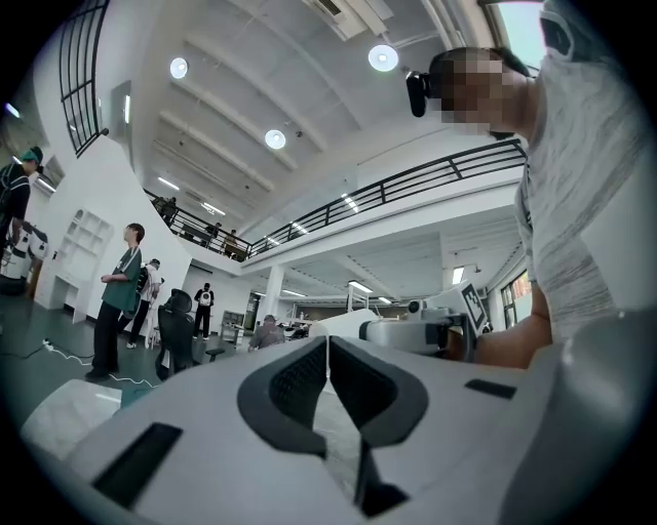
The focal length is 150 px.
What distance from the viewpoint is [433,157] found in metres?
2.46

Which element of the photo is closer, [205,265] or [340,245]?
[340,245]

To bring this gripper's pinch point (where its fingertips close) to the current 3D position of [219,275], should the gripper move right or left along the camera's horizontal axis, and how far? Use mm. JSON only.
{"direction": "left", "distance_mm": 4453}

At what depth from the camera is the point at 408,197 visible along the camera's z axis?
2191 millimetres

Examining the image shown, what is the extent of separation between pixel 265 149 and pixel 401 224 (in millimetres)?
5698

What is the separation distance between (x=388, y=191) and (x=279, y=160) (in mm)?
4725

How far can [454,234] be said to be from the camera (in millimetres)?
2369

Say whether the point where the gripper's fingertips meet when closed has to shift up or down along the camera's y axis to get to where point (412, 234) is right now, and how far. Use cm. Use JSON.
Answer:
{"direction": "up", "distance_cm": 46.7}

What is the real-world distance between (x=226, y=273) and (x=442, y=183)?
7442mm

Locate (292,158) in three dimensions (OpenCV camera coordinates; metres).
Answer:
(-1.394, -3.941, 5.208)

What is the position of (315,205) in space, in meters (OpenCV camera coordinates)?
(-0.608, -2.626, 7.027)

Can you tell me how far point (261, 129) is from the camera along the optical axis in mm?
4120

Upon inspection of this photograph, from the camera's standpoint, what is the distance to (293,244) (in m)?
3.56

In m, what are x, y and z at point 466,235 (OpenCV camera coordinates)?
(2.598, -0.492, 2.338)

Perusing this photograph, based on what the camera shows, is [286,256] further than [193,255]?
No

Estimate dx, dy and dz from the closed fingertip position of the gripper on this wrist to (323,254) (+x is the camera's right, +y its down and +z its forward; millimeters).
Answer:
(-104, -185, 3002)

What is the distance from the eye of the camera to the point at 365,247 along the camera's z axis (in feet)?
8.81

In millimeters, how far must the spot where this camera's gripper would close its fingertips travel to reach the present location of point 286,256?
3720

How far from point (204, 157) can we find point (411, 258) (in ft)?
27.79

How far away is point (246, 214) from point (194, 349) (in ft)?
22.89

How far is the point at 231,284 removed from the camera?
5909 millimetres

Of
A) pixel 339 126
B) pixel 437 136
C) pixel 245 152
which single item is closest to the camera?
pixel 437 136

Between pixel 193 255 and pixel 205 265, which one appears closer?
pixel 193 255

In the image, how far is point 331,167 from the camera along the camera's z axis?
14.416 ft

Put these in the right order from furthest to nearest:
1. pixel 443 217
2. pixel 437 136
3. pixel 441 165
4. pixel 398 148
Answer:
1. pixel 398 148
2. pixel 437 136
3. pixel 441 165
4. pixel 443 217

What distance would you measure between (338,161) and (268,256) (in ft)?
11.68

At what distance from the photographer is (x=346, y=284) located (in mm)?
5970
